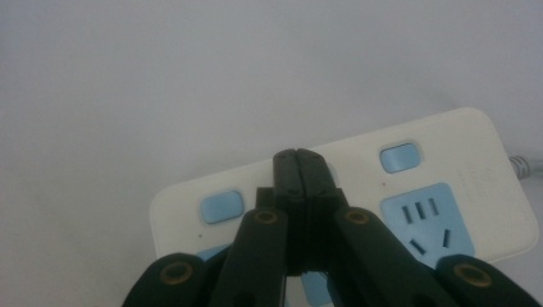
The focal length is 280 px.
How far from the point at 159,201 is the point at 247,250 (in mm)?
76

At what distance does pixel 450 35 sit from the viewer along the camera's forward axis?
17.6 cm

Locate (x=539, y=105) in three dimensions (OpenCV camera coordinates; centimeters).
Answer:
(16.4, -3.0, 16.8)

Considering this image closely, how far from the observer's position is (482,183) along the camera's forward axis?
12.6 cm

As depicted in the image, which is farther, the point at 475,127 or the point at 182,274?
the point at 475,127

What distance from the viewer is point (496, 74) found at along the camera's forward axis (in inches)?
6.75

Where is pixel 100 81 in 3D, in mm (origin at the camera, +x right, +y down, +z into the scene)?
(-100, -43, 163)

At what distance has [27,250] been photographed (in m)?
0.144

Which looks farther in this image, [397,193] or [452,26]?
[452,26]

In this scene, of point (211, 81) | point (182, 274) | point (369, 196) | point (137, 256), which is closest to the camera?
point (182, 274)

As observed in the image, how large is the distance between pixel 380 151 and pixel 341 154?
19 millimetres

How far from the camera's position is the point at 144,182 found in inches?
6.00

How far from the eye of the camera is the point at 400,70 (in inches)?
6.70

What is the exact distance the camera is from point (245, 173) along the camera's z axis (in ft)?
0.413

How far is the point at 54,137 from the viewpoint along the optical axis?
156 mm

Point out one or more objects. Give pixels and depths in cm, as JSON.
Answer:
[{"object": "power strip", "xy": [448, 166], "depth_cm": 12.8}]

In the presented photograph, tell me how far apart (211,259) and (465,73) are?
0.613ft

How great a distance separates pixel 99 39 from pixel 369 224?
0.185m
